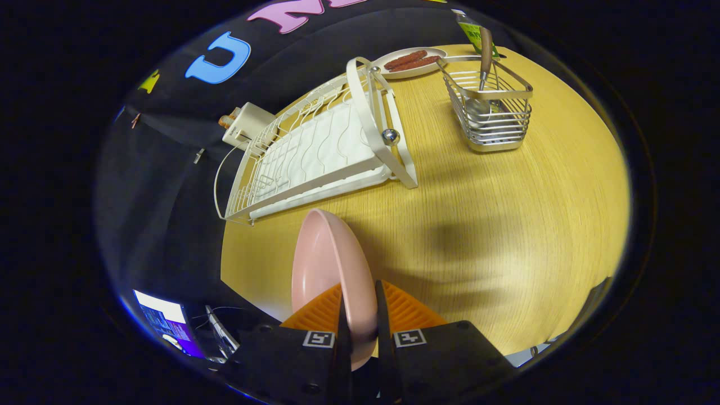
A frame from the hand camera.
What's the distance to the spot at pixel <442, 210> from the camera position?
18.1 cm.

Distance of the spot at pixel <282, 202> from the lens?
33.3 cm.

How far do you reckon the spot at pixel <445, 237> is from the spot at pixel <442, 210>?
3.2 cm.

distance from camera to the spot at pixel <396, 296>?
10.9 cm.

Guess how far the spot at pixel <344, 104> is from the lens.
33.2 cm.

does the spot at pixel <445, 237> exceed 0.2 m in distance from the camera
No.

